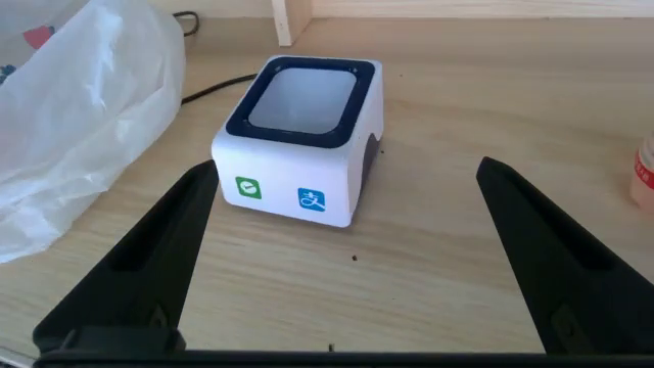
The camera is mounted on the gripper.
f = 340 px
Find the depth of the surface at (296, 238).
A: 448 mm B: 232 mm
B
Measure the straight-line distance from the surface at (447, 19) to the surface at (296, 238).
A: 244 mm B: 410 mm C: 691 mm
B
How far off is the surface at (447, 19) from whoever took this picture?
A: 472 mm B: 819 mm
A
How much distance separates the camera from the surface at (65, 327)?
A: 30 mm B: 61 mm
B
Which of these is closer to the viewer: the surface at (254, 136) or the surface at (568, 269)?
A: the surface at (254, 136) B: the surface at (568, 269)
B
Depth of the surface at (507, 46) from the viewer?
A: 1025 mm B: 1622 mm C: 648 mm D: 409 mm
D
